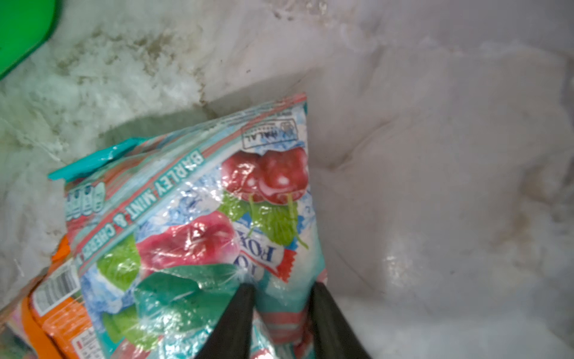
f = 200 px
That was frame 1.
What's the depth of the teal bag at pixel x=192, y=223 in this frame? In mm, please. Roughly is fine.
82
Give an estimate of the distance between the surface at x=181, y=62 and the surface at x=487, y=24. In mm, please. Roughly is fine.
130
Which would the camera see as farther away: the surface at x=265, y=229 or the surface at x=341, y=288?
surface at x=341, y=288
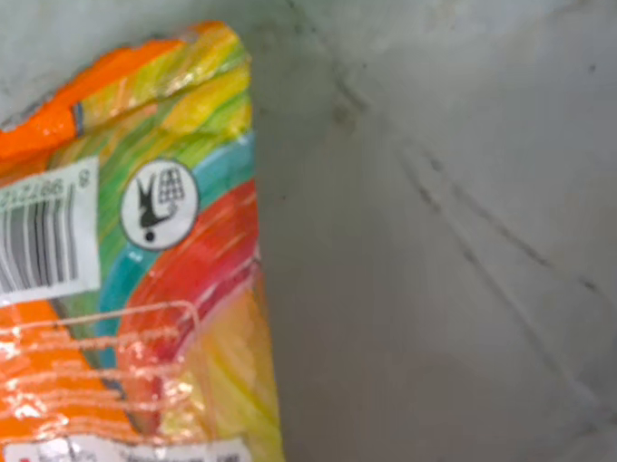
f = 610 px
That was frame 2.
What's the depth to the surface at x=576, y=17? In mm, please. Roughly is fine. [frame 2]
108
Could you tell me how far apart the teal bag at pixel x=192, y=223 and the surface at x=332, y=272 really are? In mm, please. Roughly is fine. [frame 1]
69
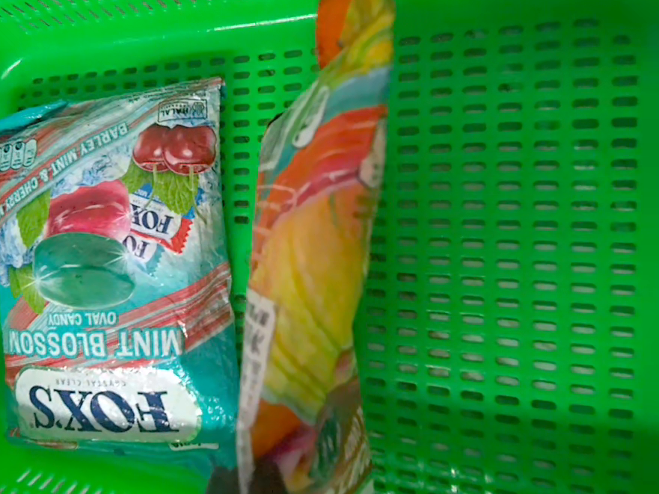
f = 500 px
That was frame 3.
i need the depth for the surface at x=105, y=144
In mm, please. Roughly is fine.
200
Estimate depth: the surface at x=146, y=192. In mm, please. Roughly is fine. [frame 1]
83
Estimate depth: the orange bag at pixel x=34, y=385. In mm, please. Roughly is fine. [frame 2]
90
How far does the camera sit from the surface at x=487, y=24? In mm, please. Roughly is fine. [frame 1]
73
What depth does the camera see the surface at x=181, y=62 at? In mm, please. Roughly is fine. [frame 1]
104
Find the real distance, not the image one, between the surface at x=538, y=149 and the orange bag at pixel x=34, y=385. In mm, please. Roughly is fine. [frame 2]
89
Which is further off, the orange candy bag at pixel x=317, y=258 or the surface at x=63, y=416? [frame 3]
surface at x=63, y=416
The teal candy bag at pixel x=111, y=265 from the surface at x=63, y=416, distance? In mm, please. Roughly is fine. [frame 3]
70
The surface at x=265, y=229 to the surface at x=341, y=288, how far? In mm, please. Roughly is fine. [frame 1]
52
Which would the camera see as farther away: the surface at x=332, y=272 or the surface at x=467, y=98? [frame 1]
surface at x=332, y=272
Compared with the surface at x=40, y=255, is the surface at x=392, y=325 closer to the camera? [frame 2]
no
